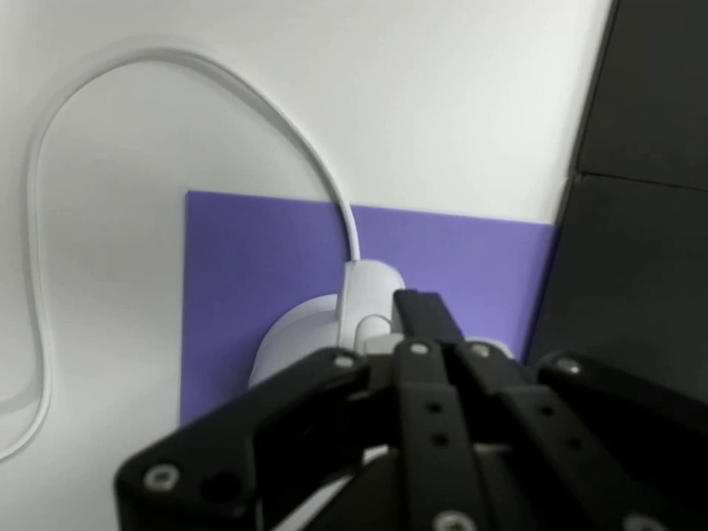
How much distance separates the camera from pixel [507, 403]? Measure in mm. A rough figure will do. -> 102
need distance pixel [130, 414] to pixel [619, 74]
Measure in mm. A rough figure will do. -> 413
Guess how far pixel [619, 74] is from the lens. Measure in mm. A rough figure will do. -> 346
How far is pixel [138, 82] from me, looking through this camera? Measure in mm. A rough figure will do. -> 345
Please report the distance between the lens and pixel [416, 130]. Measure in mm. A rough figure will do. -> 356
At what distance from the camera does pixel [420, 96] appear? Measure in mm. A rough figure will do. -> 350
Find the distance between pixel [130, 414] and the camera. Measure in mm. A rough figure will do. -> 406
